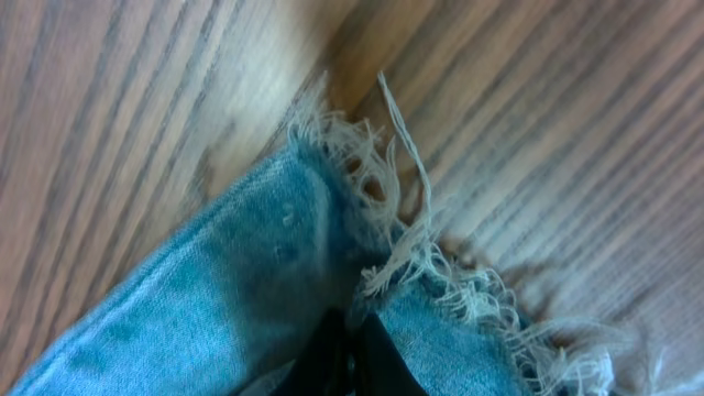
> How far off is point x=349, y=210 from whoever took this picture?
About 8.6 cm.
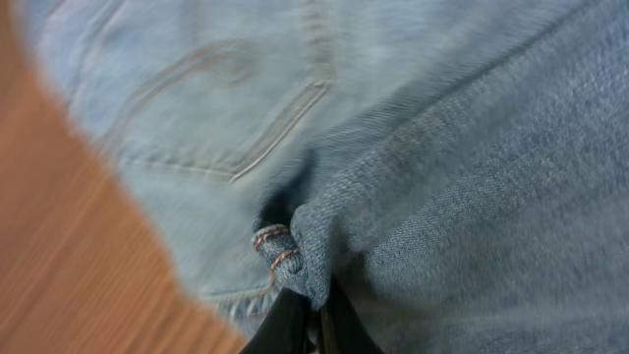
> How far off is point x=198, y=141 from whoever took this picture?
About 17.3 cm.
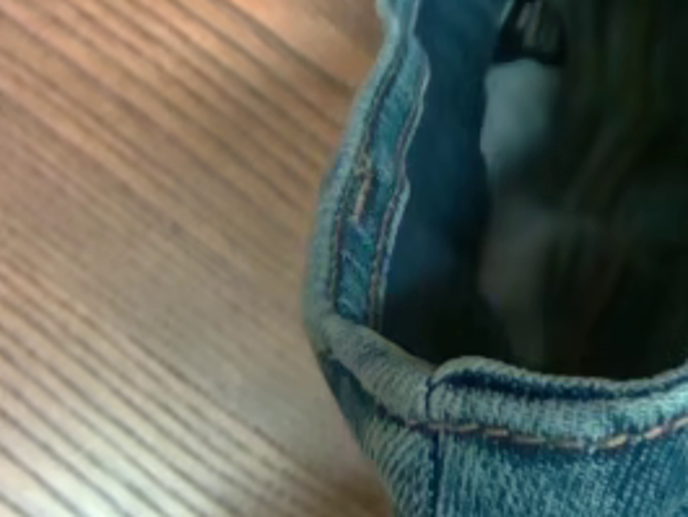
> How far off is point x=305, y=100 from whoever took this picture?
About 27.8 cm.
